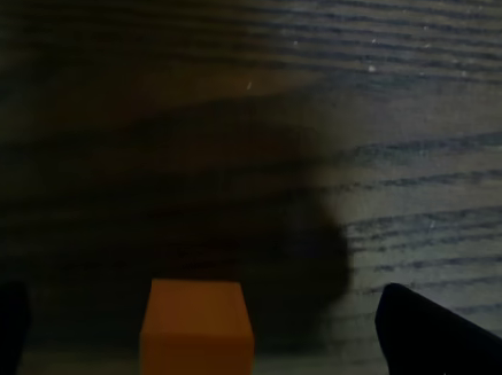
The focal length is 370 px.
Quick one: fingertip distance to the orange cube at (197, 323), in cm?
1 centimetre
